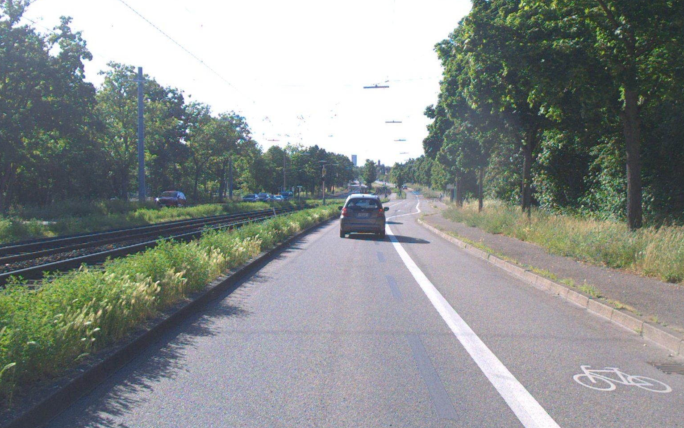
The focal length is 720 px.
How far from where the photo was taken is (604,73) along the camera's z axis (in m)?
14.0

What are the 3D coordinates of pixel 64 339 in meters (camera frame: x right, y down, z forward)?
(-2.12, 0.91, 5.63)

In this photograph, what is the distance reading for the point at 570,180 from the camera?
118 ft

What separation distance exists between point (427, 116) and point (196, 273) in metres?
43.8

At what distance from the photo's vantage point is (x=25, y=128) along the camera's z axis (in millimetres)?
35581

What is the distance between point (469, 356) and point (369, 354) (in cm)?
96

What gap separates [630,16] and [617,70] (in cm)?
224

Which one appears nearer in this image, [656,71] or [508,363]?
[508,363]

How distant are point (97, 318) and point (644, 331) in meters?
6.12

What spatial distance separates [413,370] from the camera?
6.28m

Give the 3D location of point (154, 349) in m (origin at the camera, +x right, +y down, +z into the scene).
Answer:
(-1.84, 1.27, 7.18)

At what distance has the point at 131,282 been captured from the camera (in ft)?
25.7

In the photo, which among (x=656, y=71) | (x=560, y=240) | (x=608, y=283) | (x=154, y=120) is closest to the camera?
(x=608, y=283)

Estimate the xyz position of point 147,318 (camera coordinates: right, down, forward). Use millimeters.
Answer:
(-2127, 1084, 7997)

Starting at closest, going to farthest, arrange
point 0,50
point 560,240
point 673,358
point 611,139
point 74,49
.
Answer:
point 673,358
point 560,240
point 611,139
point 0,50
point 74,49

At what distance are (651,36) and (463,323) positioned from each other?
9871mm

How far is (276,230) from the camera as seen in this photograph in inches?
827

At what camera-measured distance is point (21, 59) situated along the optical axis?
34189 mm

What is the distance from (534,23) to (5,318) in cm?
1227

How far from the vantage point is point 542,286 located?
41.5 ft

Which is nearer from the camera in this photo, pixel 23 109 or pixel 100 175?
pixel 23 109

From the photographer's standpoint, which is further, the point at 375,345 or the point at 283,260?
the point at 283,260

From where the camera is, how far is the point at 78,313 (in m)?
6.11
